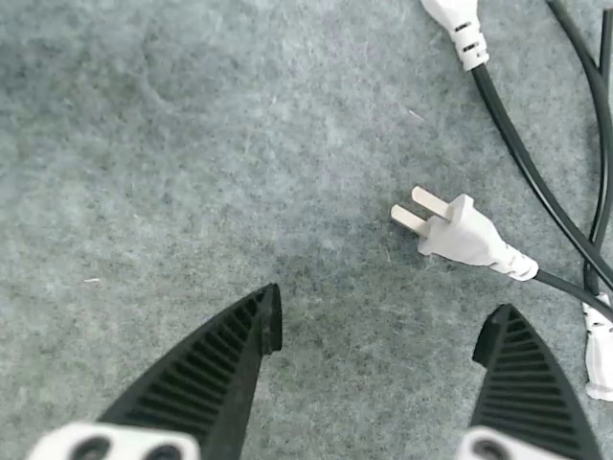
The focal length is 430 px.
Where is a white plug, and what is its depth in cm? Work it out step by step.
Pixel: (464, 234)
Endpoints: (458, 261), (473, 205)
Apparent span = sqrt((473 - 458)^2 + (261 - 205)^2) = 58 px
Real span ≈ 2.0 cm
Distance = focal length * real span / apparent span = 430 * 2.0 / 58 = 14.8 cm
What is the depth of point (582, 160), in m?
0.17
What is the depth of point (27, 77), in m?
0.13
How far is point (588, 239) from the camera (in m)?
0.17
